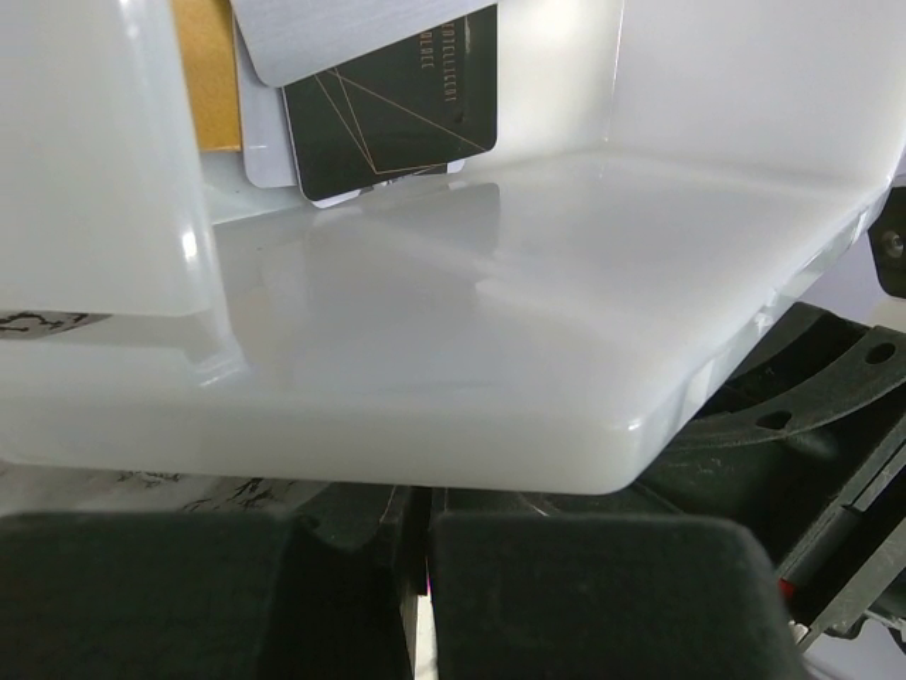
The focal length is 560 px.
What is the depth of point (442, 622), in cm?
3.0
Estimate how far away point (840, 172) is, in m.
0.137
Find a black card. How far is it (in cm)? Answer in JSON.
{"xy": [404, 109], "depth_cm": 11.0}
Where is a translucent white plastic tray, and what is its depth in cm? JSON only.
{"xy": [514, 322], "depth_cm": 6.5}
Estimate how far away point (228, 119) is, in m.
0.088
